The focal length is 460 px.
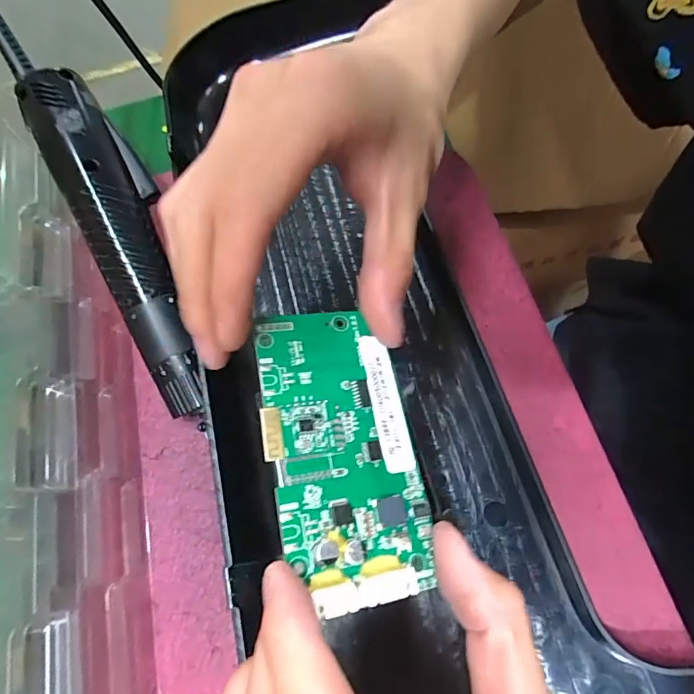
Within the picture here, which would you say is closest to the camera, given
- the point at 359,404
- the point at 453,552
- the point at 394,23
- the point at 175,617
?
the point at 453,552

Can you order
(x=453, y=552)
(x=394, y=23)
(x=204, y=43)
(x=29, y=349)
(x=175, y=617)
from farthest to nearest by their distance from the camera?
1. (x=204, y=43)
2. (x=29, y=349)
3. (x=175, y=617)
4. (x=394, y=23)
5. (x=453, y=552)

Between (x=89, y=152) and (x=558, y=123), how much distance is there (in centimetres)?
42.9

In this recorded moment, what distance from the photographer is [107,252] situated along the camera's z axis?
24.2 centimetres

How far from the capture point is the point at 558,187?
20.51 inches

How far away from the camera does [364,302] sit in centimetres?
16.5

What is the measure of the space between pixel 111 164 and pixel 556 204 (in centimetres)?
47.8

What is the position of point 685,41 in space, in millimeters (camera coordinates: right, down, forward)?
(181, -163, 241)

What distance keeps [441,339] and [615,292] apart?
0.257 meters

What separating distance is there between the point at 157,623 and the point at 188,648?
2.0 centimetres

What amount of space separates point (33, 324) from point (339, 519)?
215 mm

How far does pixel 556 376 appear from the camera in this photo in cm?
24.5

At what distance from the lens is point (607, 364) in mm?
420

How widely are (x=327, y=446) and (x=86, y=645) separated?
0.143 m

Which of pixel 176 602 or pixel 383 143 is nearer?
pixel 383 143

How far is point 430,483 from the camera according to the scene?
22.8cm

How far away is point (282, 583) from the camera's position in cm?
12.3

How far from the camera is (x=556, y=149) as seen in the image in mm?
484

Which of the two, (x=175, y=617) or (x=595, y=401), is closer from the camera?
(x=175, y=617)

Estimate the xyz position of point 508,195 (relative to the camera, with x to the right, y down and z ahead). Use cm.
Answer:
(18.9, -17.6, 53.0)

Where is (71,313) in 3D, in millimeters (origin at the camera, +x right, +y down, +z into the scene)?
(-149, -18, 250)

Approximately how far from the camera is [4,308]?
10.34 inches

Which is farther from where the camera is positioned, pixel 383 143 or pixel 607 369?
pixel 607 369
